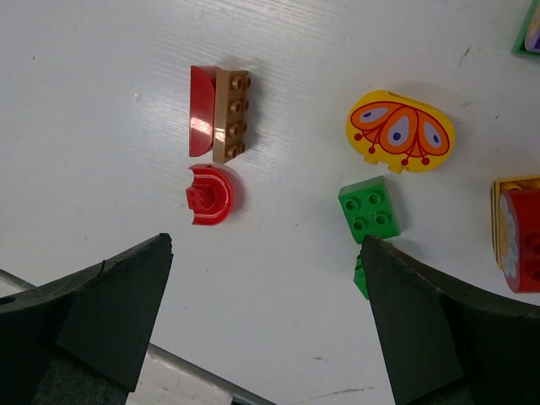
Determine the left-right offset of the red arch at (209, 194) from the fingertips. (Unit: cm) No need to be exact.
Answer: left: 5 cm
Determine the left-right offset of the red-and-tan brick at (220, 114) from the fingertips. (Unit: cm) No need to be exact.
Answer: left: 3 cm
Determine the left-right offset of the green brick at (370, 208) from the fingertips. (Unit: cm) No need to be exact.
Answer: right: 7 cm
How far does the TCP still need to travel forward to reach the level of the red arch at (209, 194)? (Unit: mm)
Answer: 97 mm
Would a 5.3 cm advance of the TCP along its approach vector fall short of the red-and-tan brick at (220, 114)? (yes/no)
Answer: yes
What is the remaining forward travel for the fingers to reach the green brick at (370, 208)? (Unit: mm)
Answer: 63 mm
